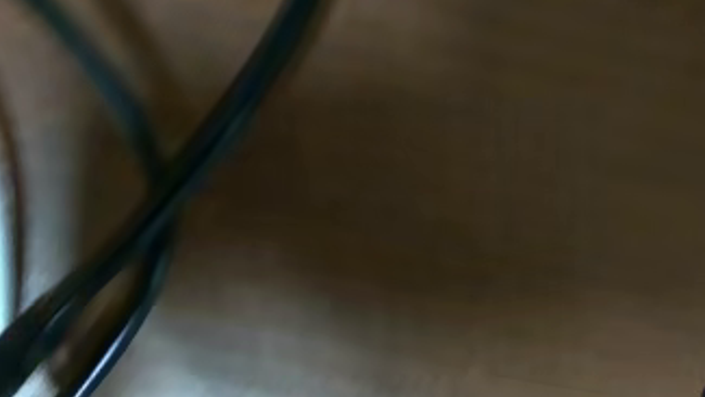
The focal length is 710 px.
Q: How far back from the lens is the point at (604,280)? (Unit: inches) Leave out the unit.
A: 4.8
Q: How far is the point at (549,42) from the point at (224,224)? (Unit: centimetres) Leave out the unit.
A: 6.2
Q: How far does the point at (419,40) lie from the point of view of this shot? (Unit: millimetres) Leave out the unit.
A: 116
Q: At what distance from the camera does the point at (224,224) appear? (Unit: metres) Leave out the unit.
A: 0.116
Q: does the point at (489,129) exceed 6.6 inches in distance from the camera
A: no
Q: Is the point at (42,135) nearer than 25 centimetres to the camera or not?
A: yes
